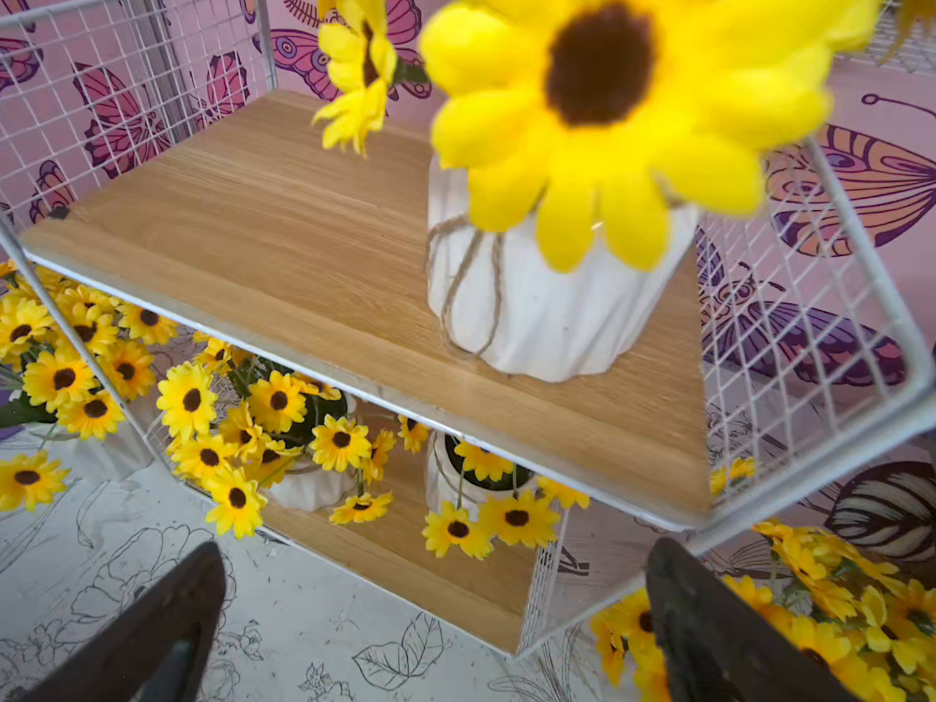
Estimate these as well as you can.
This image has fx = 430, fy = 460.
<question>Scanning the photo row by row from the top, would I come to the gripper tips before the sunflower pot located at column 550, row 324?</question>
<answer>no</answer>
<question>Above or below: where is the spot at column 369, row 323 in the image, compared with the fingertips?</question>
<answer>above</answer>
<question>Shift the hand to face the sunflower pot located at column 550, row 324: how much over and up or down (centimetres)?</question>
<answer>3.5 to the right, then 2.7 up</answer>
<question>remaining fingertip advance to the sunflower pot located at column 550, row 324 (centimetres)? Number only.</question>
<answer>5.8</answer>
